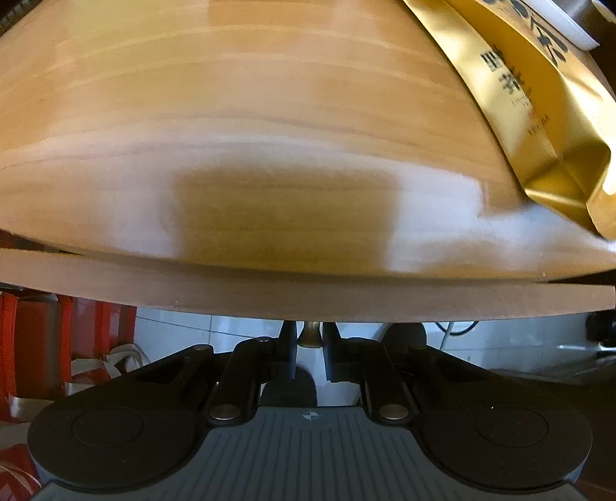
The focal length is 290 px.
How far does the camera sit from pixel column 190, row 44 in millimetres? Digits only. 51
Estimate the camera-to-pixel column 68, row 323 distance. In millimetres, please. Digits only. 262
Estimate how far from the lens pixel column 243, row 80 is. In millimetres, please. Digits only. 51
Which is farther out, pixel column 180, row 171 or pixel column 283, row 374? pixel column 283, row 374
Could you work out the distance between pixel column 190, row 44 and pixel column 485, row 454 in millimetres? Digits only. 113
